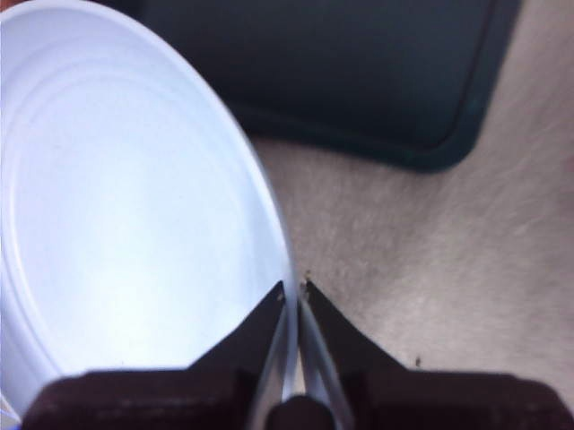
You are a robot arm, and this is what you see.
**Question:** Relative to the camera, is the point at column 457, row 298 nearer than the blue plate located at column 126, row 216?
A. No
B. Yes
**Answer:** A

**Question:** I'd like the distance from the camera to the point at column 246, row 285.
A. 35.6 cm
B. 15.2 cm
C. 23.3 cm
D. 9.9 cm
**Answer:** B

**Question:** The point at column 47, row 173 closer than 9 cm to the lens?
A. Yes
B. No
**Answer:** B

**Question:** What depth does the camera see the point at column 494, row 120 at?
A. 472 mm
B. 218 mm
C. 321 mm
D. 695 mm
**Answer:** B

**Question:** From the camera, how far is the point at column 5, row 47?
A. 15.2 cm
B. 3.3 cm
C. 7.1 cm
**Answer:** A

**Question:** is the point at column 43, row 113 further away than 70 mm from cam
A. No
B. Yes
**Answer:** B

